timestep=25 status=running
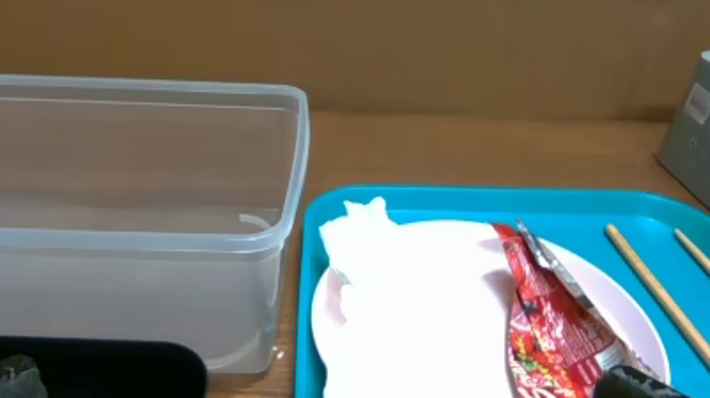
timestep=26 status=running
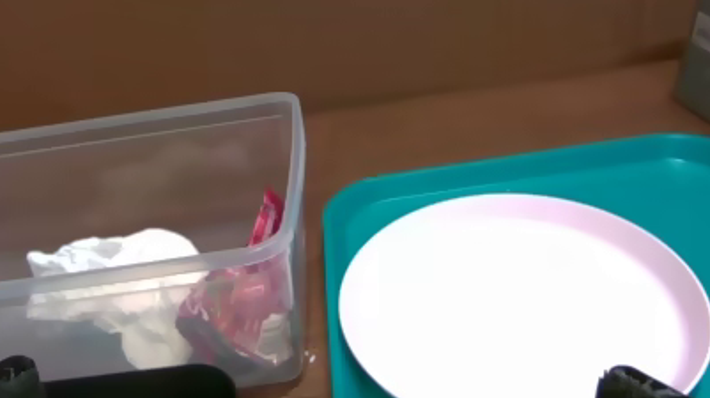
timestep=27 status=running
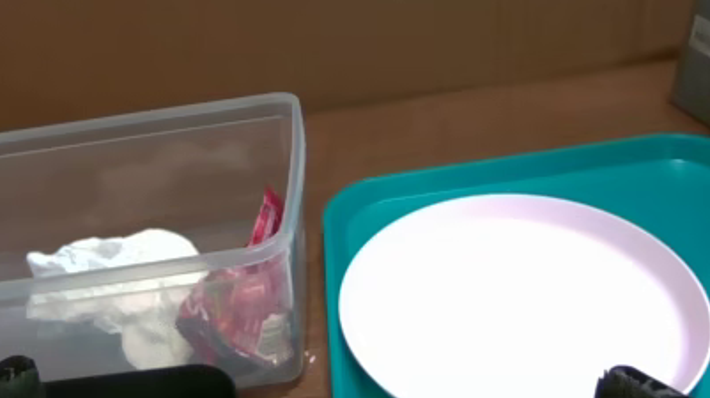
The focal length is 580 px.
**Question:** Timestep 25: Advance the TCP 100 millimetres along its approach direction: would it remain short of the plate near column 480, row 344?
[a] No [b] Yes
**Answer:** [b]

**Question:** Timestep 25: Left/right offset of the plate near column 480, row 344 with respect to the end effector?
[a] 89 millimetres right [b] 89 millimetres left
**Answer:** [a]

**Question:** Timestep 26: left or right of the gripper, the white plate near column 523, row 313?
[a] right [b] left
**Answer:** [a]

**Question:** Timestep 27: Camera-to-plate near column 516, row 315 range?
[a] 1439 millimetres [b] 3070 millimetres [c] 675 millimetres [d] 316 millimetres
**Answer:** [d]

